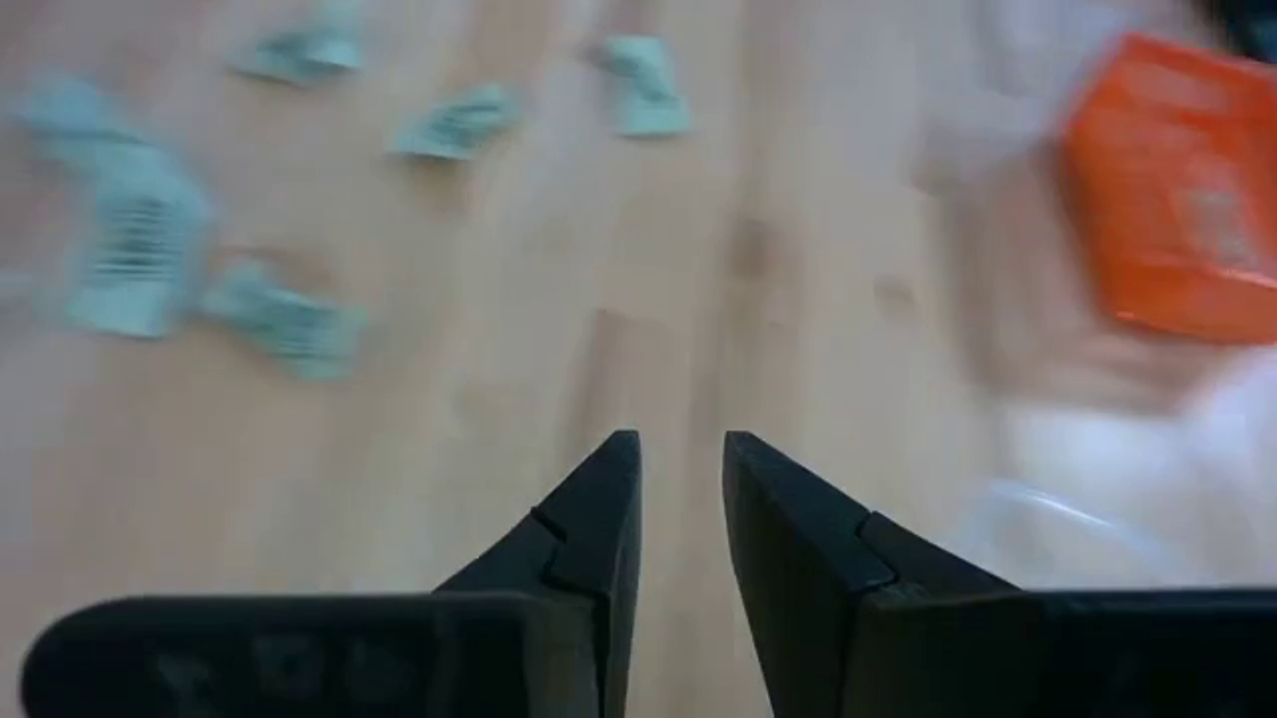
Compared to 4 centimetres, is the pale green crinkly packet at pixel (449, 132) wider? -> no
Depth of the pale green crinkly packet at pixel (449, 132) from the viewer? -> 25.0 centimetres
